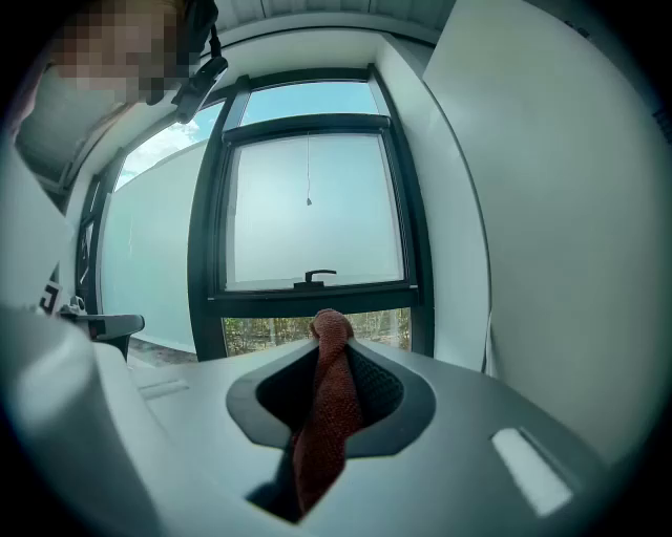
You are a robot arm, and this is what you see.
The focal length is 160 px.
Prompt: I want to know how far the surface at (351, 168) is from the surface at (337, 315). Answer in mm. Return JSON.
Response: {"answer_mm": 762}

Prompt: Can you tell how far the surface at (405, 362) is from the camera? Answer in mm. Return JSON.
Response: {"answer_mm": 67}

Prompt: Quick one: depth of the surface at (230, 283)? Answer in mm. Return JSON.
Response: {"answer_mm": 634}

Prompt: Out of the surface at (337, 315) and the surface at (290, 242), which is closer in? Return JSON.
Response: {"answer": "surface at (337, 315)"}

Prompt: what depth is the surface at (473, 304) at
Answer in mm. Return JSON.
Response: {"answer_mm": 348}

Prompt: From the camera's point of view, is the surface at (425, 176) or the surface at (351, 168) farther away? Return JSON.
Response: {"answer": "surface at (351, 168)"}

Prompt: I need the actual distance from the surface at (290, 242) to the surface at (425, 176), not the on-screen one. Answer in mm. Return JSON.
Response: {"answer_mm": 607}

